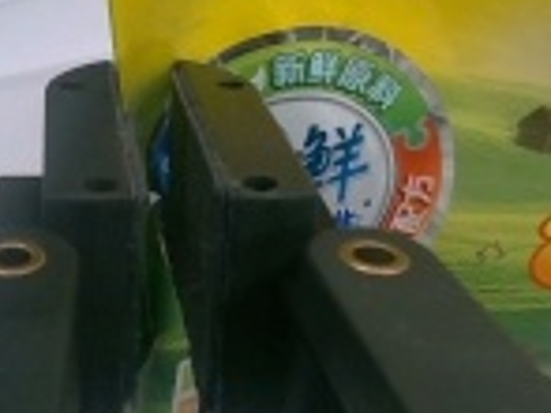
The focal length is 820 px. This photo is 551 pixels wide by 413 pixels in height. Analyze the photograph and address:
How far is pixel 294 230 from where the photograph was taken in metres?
0.08

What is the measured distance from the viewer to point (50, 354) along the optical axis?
0.06 meters

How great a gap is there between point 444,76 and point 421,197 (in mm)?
16

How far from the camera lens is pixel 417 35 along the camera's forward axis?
3.97 inches

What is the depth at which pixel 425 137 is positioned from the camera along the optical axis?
0.11 m

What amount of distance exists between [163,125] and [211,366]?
0.104 feet

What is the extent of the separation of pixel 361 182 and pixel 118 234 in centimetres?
3.9

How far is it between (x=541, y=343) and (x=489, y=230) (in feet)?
0.08

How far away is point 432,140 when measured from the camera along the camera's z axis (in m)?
0.11

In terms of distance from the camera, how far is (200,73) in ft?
0.31

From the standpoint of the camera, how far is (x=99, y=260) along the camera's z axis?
79mm

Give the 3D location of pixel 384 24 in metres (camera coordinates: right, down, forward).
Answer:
(0.012, -0.021, 0.099)

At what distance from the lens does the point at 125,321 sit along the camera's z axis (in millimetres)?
83

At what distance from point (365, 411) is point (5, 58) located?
0.17 meters

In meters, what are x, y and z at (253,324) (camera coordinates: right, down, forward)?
(-0.003, 0.012, 0.082)

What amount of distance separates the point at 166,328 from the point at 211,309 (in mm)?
30

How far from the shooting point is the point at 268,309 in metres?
0.08

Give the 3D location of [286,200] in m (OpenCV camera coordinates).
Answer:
(0.001, -0.001, 0.078)
